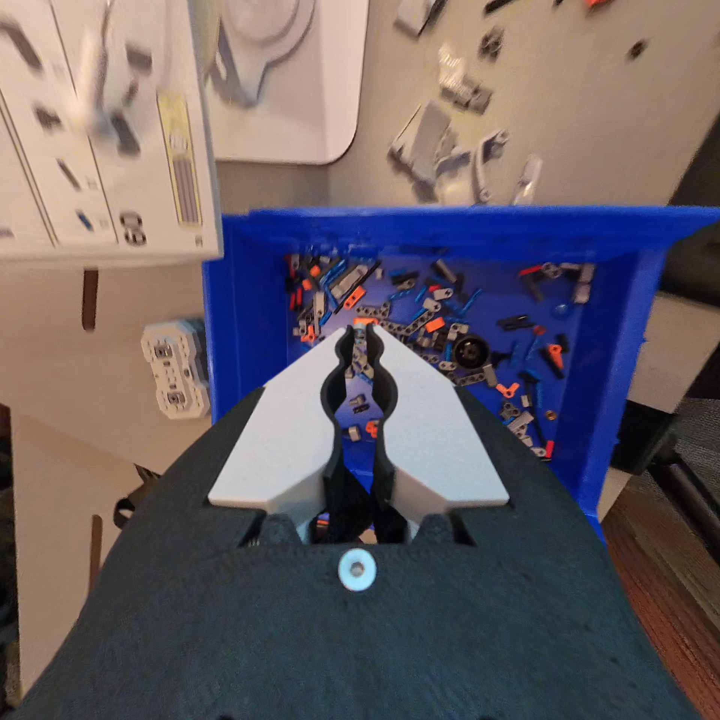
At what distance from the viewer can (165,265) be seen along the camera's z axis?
0.321 metres

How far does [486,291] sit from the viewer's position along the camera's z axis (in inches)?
10.20

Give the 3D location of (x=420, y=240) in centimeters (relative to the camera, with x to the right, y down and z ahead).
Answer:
(4.3, -8.4, 21.4)

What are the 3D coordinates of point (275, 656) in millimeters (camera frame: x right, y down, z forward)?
(-11, 40, 41)

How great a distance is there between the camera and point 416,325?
0.277 m

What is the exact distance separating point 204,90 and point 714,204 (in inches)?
12.22

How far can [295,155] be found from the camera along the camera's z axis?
10.49 inches

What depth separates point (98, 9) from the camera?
93mm

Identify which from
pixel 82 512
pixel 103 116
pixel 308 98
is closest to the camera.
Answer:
pixel 103 116

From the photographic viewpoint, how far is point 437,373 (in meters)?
0.101

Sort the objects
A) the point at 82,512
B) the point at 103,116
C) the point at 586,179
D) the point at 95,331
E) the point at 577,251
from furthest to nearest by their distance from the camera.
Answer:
the point at 82,512
the point at 95,331
the point at 586,179
the point at 577,251
the point at 103,116

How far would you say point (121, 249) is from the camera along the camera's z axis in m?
0.125

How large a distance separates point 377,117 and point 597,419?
0.961 ft

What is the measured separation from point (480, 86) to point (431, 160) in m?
0.058

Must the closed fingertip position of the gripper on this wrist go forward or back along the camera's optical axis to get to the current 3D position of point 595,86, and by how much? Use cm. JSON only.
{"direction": "forward", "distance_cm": 6.5}

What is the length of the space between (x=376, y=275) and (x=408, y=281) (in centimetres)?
3.0

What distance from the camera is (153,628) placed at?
43mm

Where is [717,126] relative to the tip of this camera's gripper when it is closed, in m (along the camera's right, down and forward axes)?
(0.240, -0.142, 0.051)

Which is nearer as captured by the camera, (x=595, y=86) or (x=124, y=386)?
(x=595, y=86)

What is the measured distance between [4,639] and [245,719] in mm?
2721

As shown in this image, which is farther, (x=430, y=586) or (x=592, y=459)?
(x=592, y=459)

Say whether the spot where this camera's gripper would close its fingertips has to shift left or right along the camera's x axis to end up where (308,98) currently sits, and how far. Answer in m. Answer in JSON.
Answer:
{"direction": "left", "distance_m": 0.044}

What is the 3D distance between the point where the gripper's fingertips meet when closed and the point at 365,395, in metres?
0.160

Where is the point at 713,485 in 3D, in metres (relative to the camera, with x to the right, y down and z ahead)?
(1.097, 0.389, 0.938)

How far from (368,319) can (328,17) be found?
24.0cm

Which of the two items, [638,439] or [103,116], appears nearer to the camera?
[103,116]

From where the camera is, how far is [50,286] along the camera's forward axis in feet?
1.175
